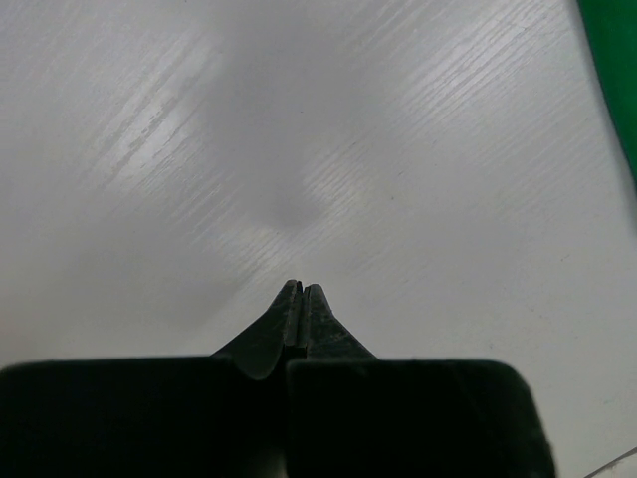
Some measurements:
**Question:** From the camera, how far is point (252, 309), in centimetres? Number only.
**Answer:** 18.8

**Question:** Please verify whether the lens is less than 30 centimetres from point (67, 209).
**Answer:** yep

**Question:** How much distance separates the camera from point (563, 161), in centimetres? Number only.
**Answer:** 17.8

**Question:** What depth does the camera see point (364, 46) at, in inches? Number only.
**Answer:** 5.6

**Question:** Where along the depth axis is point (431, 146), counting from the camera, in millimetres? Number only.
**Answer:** 165

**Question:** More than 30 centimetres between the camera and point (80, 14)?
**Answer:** nope

